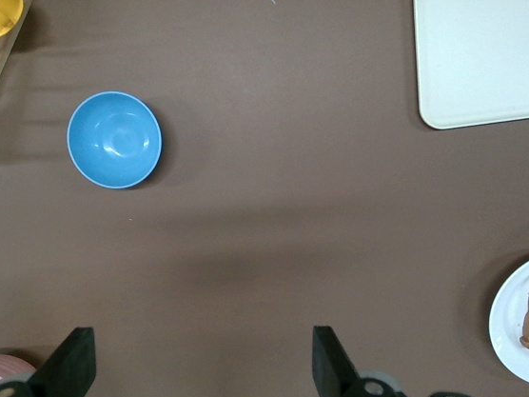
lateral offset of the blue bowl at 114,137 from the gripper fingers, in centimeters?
Roughly 16.1 centimeters to the left.

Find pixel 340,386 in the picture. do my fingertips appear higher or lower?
The fingertips are higher in the picture.

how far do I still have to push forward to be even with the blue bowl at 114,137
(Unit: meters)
Estimated 0.398 meters.

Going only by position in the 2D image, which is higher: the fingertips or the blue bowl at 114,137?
The blue bowl at 114,137 is higher in the 2D image.

